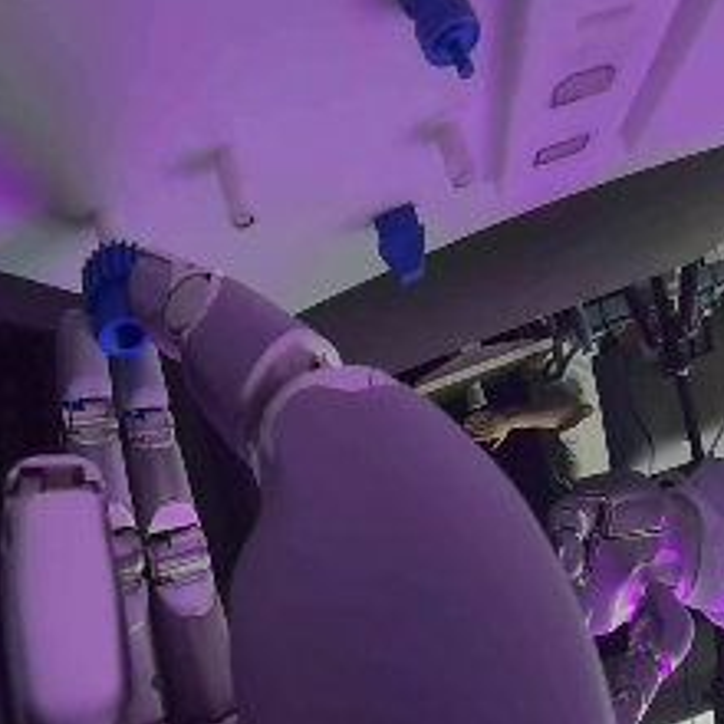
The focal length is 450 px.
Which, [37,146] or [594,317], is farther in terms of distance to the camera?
[594,317]

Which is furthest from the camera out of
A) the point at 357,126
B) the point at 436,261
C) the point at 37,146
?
the point at 436,261

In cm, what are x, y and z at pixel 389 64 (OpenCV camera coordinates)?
(1.0, -6.6, 11.7)

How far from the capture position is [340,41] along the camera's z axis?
10.3 centimetres

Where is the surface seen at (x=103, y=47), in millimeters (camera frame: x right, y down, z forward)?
(-49, -55, 74)

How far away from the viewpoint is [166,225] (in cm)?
13.9

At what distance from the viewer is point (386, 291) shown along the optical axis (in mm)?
299

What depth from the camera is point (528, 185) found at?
201mm

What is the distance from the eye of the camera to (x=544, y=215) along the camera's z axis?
0.862 feet

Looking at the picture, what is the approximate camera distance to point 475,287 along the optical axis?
36.2 cm

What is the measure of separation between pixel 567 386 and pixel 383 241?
1.551 m

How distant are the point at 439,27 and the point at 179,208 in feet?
0.295

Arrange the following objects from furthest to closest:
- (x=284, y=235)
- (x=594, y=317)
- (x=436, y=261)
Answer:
(x=594, y=317), (x=436, y=261), (x=284, y=235)

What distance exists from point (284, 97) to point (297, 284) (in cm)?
12.2

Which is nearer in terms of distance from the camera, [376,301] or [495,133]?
[495,133]

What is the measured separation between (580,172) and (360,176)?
0.119 metres

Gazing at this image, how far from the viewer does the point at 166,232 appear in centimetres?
14.2

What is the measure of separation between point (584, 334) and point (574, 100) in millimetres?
1311

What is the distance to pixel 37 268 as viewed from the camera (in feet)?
0.395

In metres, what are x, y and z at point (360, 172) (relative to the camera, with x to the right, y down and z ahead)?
(0.001, -0.055, 0.161)

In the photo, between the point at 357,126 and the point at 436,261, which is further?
the point at 436,261

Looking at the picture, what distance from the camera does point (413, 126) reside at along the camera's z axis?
146 millimetres

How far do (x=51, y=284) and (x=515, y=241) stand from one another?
267mm
